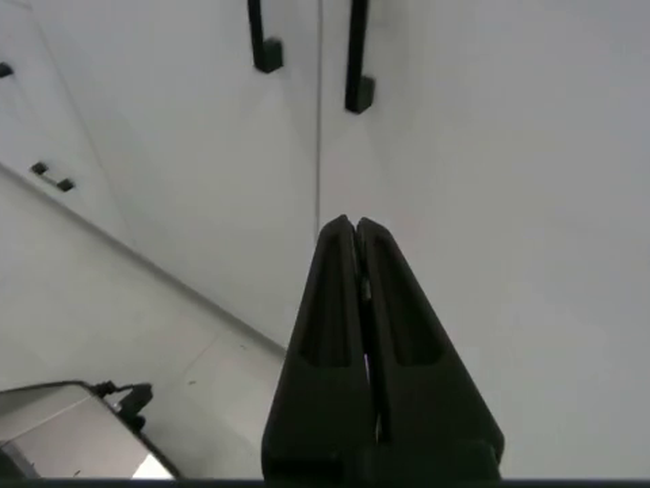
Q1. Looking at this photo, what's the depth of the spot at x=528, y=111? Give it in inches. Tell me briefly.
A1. About 9.6 inches.

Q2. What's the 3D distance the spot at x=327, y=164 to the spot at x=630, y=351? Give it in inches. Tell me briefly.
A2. That's roughly 10.5 inches.

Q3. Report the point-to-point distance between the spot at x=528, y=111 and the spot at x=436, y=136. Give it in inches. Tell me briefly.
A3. My estimate is 2.5 inches.

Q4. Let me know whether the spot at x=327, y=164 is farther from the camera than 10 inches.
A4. yes

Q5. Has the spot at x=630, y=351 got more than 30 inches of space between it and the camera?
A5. no

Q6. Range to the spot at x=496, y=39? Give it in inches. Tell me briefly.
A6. Maybe 9.0 inches.

